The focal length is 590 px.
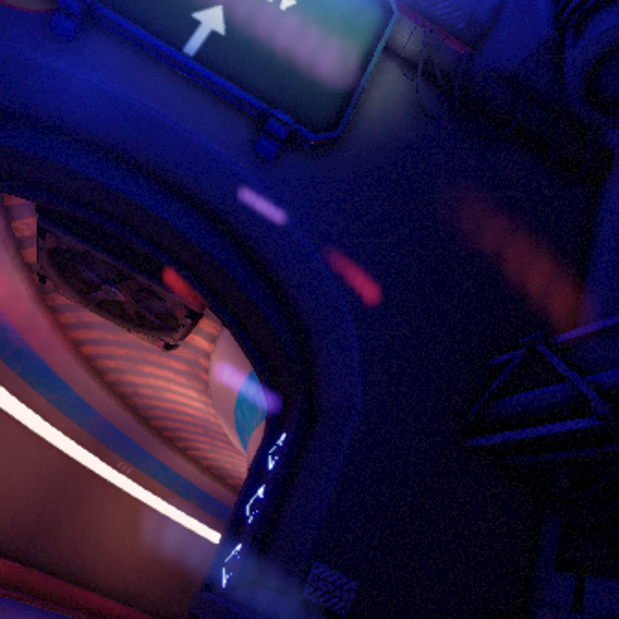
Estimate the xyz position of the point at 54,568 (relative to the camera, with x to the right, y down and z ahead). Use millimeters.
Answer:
(-15976, 16005, 36009)

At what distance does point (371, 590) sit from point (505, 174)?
10853 mm

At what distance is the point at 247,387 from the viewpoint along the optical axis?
1991cm

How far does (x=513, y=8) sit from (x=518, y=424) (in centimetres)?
1404

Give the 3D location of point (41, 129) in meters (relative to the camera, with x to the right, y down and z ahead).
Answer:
(-6.70, -4.48, 13.91)

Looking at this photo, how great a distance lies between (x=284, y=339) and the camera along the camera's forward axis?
14824mm

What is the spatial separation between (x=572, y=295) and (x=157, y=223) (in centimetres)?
1085

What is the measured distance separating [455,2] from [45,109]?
14.3 meters

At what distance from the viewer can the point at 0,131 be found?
13.5 metres

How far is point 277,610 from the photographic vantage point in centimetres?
1013

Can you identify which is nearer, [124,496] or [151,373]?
[151,373]

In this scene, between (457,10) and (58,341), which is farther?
(58,341)

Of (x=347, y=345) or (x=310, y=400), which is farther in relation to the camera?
(x=310, y=400)

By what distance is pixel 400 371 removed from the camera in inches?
506

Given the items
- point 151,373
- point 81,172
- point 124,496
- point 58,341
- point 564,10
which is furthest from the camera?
point 124,496

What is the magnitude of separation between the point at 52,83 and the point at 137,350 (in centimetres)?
1657

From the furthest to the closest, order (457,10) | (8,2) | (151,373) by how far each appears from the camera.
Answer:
(151,373) > (457,10) > (8,2)

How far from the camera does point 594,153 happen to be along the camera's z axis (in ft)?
56.5

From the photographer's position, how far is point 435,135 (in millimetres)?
15557

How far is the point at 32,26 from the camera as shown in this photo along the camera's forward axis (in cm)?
1184

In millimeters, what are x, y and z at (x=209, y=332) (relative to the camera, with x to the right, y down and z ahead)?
(-3684, 786, 20928)

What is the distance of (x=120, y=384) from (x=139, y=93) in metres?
23.2

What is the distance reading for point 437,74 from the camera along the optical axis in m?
15.5
